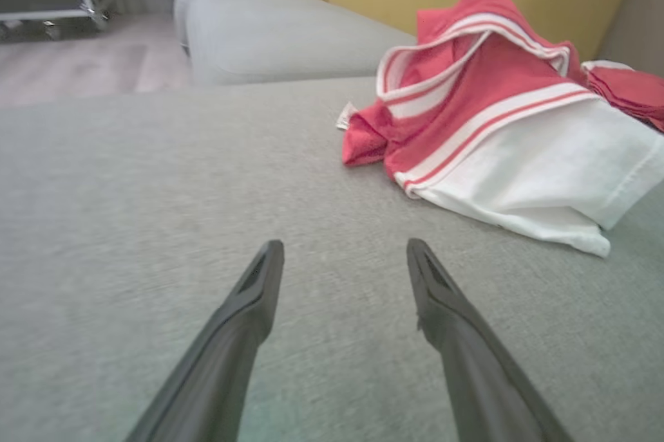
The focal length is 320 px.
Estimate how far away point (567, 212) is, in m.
0.196
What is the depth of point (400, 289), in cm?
15.3
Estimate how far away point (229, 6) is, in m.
0.917
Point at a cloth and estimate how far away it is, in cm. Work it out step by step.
Location: (499, 141)
Opposite edges: (387, 52), (617, 220)
Size in the image = √((617 − 387)² + (220 − 52)²) = 285 px
True size ≈ 17.8 cm
Depth = focal length × true size ÷ size in the image = 320 × 17.8 ÷ 285 = 20.0 cm
